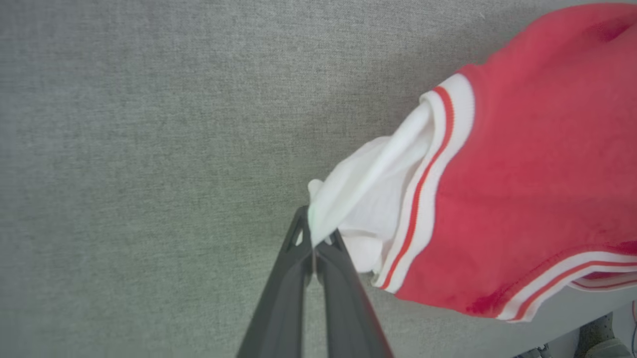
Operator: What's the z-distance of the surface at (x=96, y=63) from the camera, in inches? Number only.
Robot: 4.7
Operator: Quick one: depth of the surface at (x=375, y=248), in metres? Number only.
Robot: 0.130
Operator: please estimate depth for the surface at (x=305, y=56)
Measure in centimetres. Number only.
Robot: 13.9
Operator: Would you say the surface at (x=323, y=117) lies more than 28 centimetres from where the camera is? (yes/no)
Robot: no
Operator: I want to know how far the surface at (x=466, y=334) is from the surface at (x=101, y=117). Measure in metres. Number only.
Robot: 0.271
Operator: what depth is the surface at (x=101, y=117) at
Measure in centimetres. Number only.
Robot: 12.0
